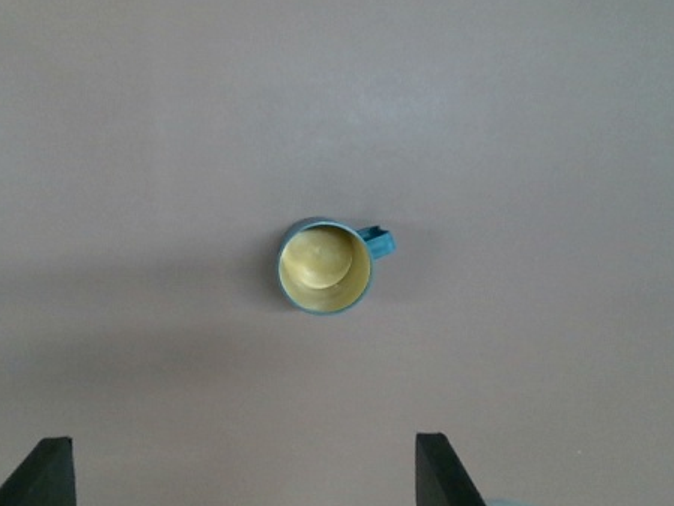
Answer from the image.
(1) Determine the distance from the point at (72, 133) to the point at (114, 297). Measure in meters.
Solution: 0.170
(2) Camera-to-point at (72, 133) range, in meters?
Solution: 0.552
(3) What's the depth of the point at (414, 136) in this frame, in meters?
Solution: 0.587
(4) Camera distance of the point at (523, 114), in meters?
Solution: 0.595
(5) How far away does the point at (495, 375) sit from the point where this was shot, in meters?
Solution: 0.629
(6) The point at (523, 114) from the point at (237, 484), distance, in meters?
Solution: 0.485
